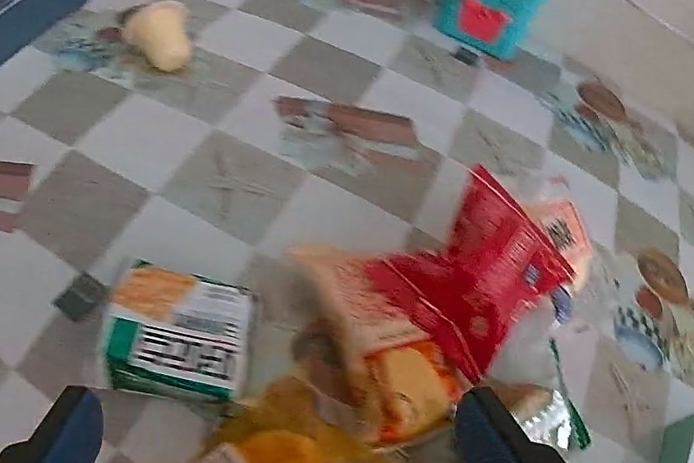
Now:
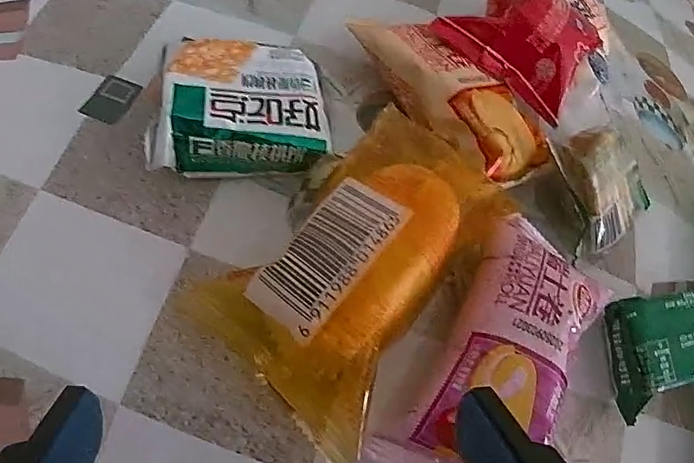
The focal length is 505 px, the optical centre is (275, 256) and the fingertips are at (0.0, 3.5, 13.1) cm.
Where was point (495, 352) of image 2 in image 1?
out of view
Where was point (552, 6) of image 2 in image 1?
[503, 253]
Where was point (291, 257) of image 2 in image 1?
out of view
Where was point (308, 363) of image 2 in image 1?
out of view
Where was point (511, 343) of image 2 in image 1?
out of view
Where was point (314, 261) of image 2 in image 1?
out of view
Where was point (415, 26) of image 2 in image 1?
[361, 263]
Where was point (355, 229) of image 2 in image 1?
out of view
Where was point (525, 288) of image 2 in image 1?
out of view
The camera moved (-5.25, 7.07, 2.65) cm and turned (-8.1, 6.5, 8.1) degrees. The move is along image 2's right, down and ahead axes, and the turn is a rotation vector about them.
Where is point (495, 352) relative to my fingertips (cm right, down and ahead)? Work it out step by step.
Same point in image 1: out of view, so can't triangulate
Estimated depth: about 14.3 cm
Right of the camera: about 6.8 cm
Down from the camera: about 3.0 cm
Offset = (right, down, depth) - fingertips = (6.8, 3.0, 14.3) - (0.0, 3.5, 13.1) = (6.8, -0.5, 1.2) cm
Between the fingers? no
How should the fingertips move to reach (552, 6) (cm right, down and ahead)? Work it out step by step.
Same point in image 1: (503, 253)
Lens distortion: too large to triangulate
Estimated depth: about 18.1 cm
Right of the camera: about 12.4 cm
Down from the camera: about -11.2 cm
Offset = (right, down, depth) - fingertips = (12.4, -11.2, 18.1) - (0.0, 3.5, 13.1) = (12.4, -14.7, 5.0) cm
Between the fingers? no
